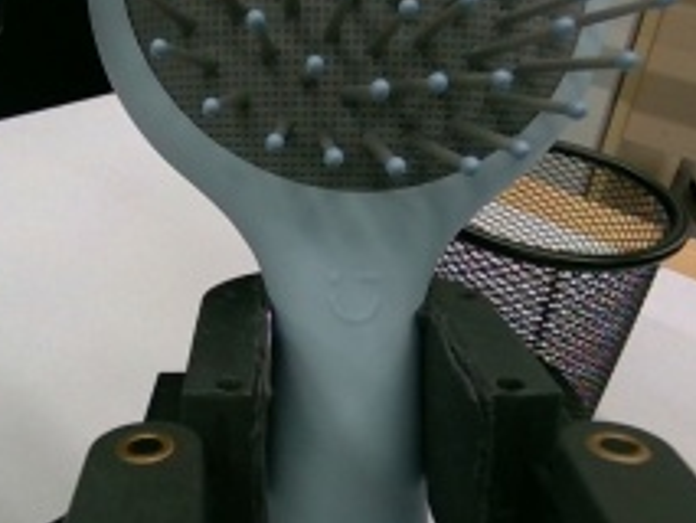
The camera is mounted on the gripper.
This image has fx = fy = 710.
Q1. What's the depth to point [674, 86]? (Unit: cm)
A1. Close to 136.9 centimetres.

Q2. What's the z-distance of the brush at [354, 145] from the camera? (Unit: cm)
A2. About 9.2 centimetres.

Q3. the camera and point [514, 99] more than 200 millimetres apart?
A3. No.

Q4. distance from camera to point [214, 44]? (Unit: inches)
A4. I'd estimate 3.5 inches.

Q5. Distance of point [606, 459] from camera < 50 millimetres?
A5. No.

